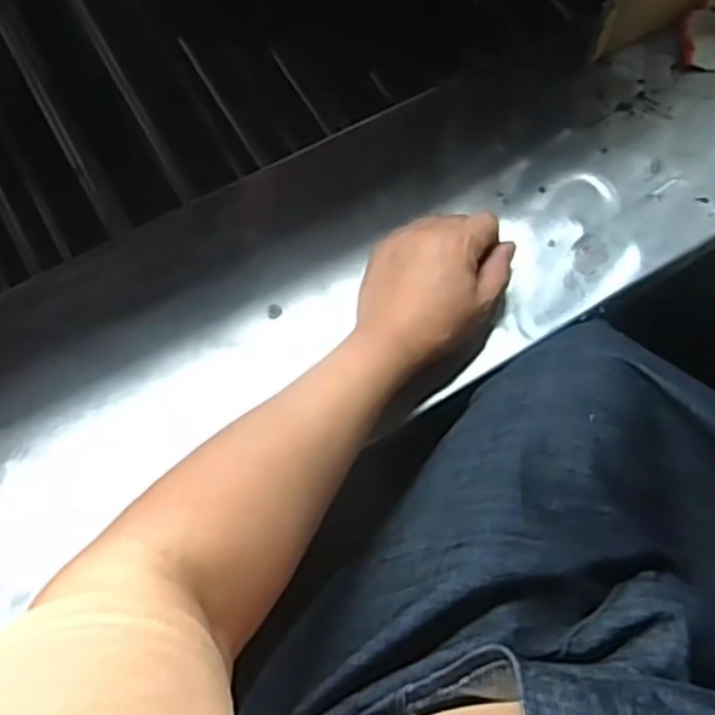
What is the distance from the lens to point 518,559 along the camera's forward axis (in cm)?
43.8

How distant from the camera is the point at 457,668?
0.358m

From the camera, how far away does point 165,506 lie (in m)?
0.385

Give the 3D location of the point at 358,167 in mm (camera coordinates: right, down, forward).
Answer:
(4, -150, 587)

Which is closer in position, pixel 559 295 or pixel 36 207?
pixel 559 295

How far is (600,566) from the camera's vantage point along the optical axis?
44.9 cm

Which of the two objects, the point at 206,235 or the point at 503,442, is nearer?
the point at 503,442

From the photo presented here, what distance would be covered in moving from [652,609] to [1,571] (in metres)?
0.397

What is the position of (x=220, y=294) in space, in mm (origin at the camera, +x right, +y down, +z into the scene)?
(-95, -49, 573)

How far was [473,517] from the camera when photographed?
455mm

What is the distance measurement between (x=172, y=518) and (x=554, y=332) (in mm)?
289

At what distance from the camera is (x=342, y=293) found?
1.836 feet

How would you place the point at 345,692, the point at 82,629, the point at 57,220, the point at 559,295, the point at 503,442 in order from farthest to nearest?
the point at 57,220, the point at 559,295, the point at 503,442, the point at 345,692, the point at 82,629

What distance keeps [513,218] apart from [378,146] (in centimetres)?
12.2

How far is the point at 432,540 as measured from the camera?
47.0 cm

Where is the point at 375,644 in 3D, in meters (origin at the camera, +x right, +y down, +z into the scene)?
(0.014, 0.151, 0.429)

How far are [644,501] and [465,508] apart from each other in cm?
11.9

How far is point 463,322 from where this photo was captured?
0.503 m

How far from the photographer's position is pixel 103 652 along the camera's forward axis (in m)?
0.292

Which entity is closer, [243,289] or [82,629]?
[82,629]

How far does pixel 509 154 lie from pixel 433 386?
0.197m

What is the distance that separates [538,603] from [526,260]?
24.3 centimetres

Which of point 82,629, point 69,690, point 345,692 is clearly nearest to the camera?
point 69,690
